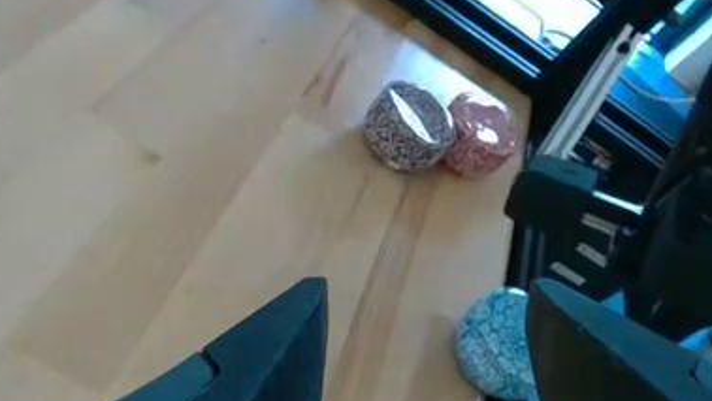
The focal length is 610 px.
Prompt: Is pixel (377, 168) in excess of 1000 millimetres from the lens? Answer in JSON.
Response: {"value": false}

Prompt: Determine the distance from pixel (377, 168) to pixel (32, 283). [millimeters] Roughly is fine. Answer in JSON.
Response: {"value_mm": 234}

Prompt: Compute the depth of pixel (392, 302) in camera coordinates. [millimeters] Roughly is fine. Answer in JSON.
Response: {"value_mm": 372}

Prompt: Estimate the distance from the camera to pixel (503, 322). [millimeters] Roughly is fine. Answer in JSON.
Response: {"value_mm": 350}

